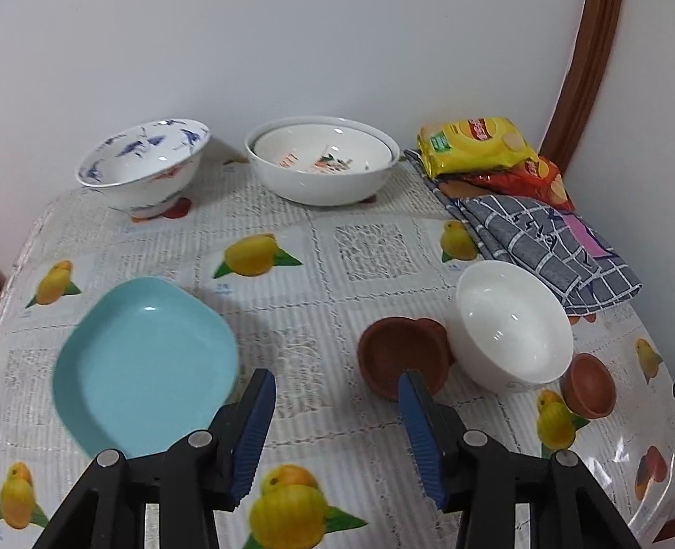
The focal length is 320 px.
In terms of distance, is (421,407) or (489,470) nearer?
(489,470)

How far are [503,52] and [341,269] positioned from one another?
0.509 meters

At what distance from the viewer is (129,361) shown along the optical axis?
21.2cm

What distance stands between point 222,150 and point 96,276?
0.902ft

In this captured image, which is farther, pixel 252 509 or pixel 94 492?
pixel 252 509

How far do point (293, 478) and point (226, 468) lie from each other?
150 millimetres

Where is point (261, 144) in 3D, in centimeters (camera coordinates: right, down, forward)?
(-10.0, -17.3, 39.7)

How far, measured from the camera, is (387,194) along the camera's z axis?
43.8 centimetres

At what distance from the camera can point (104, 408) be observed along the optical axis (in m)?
0.183

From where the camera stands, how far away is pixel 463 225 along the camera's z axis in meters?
0.395

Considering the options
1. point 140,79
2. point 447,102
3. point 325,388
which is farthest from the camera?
point 447,102

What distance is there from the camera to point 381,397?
0.237 metres

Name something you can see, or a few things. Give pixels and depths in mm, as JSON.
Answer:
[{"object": "plain white bowl", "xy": [512, 325], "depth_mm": 277}, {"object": "teal square plate", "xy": [143, 367], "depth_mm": 211}, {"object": "large white bowl", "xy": [321, 160], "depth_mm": 458}, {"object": "brown clay bowl", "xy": [402, 351], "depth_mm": 249}, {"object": "blue-patterned bowl", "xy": [148, 162], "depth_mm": 391}]

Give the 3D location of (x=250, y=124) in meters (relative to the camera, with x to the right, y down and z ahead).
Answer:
(-0.131, -0.230, 0.442)

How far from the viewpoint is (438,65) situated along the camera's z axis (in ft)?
1.431

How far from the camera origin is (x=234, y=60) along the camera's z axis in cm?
36.5

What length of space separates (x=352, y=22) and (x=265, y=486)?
0.546 m

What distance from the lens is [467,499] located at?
5.9 cm
